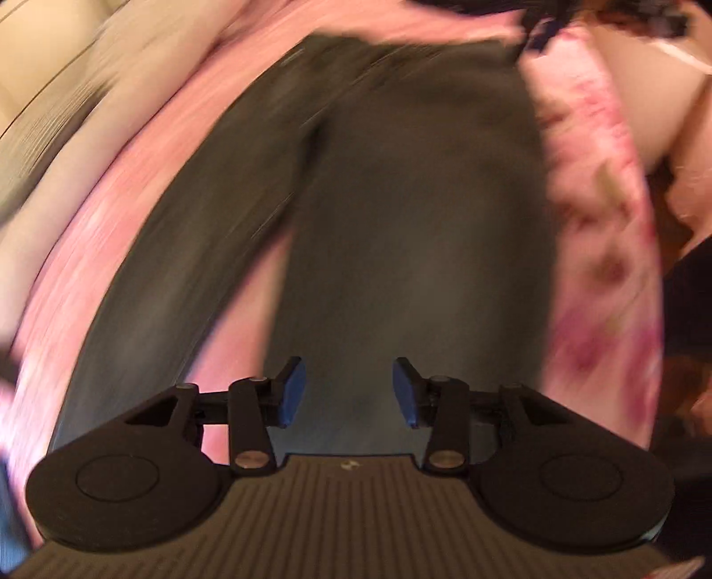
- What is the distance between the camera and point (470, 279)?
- Point (470, 279) sits about 21.7 centimeters away.
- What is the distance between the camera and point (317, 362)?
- Point (317, 362) sits about 21.8 centimeters away.
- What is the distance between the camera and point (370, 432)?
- Point (370, 432) sits about 18.9 centimeters away.
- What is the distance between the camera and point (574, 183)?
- Point (574, 183) sits about 24.7 centimeters away.
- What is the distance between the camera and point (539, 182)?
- Point (539, 182) sits about 24.7 centimeters away.
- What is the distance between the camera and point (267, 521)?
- Point (267, 521) sits about 4.4 centimeters away.
